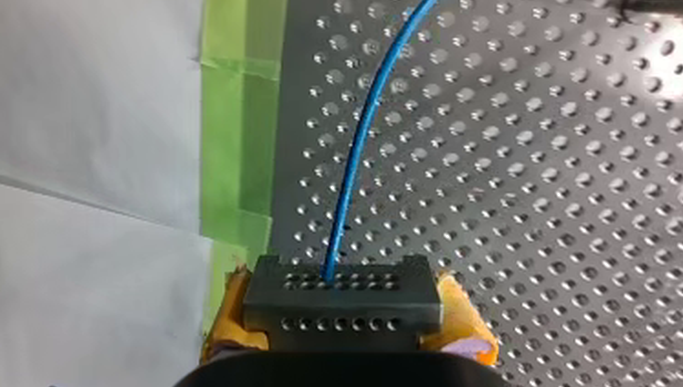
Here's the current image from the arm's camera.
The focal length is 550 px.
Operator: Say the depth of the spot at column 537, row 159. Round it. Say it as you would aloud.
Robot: thirteen inches
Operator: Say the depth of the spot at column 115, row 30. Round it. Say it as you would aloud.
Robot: fourteen inches
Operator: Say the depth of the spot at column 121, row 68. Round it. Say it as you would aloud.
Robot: fourteen inches
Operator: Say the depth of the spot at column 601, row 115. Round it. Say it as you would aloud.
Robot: thirteen inches
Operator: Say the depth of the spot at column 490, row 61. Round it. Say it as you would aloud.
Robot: thirteen inches
